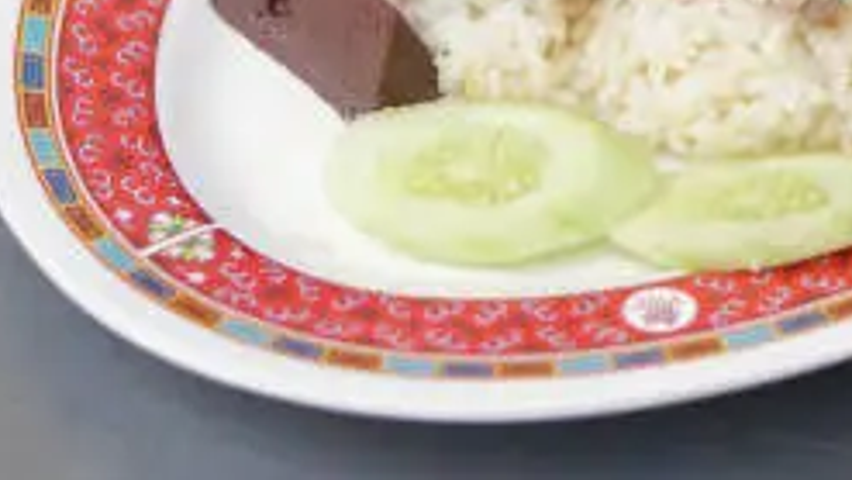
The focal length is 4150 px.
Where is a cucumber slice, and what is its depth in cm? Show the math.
Location: (488, 181)
Opposite edges: (329, 177), (657, 184)
Apparent size = √((657 - 329)² + (184 - 177)²) = 328 px
Real size ≈ 5.1 cm
Distance = focal length × real size / apparent size = 4150 × 5.1 / 328 = 64.5 cm
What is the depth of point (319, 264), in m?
0.647
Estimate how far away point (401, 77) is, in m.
0.669
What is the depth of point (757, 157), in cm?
65.9
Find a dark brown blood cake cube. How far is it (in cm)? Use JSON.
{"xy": [322, 15], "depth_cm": 66.8}
